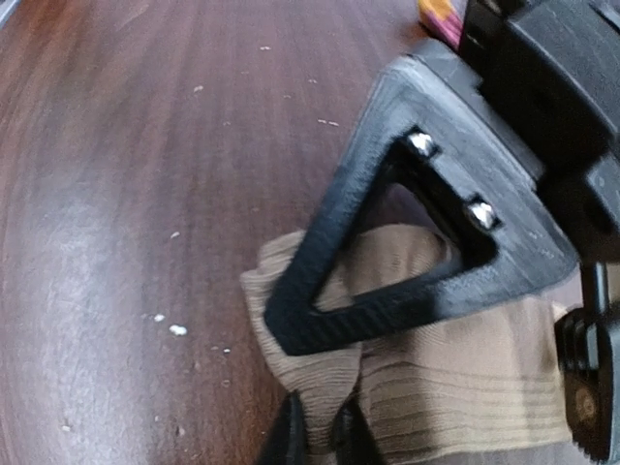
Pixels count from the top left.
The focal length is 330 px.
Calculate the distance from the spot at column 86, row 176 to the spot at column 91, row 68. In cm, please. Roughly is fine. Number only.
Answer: 6
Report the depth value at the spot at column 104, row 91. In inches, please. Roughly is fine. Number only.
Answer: 5
